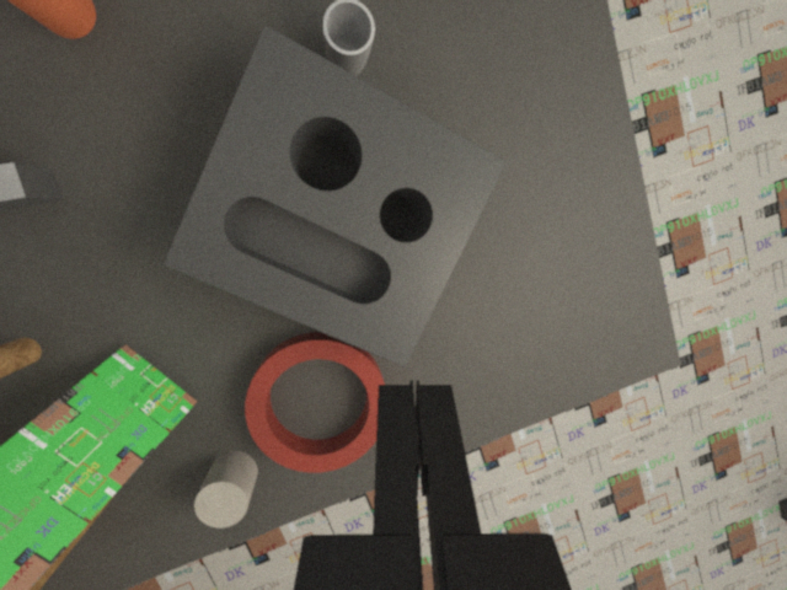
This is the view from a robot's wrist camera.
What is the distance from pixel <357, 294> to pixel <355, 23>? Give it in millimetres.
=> About 175 millimetres
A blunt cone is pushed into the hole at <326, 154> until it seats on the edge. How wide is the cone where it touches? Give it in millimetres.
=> About 42 millimetres
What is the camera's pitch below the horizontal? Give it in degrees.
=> About 77 deg
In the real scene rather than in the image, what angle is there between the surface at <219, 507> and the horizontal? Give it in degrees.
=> About 0 deg
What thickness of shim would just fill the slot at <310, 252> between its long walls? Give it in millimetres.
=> About 34 millimetres
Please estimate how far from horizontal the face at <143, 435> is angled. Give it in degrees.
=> About 51 deg
